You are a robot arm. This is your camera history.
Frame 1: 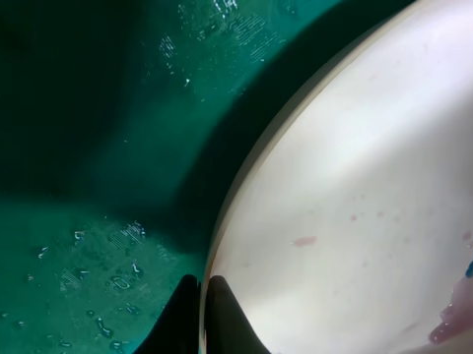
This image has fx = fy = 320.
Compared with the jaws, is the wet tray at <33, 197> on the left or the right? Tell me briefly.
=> Left, no doubt.
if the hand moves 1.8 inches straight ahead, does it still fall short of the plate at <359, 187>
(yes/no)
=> No.
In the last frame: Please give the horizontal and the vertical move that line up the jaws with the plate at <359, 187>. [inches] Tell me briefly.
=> Move the gripper 2.0 inches to the right and 1.0 inches up.
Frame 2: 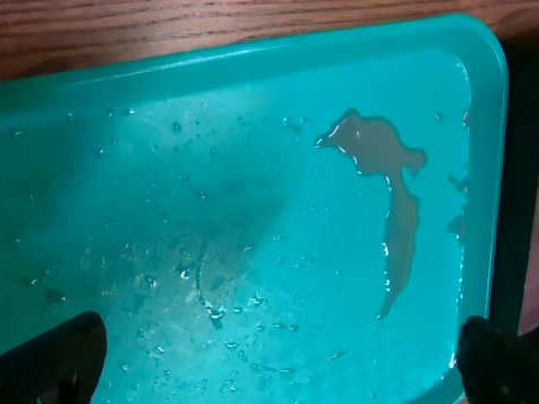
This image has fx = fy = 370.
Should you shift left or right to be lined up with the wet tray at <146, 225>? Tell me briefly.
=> Left.
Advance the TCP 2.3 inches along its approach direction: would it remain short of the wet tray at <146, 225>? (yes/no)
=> Yes.
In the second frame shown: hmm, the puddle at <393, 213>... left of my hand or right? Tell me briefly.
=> The puddle at <393, 213>? right.
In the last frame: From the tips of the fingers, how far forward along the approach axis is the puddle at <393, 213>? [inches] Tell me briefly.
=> About 5.2 inches.
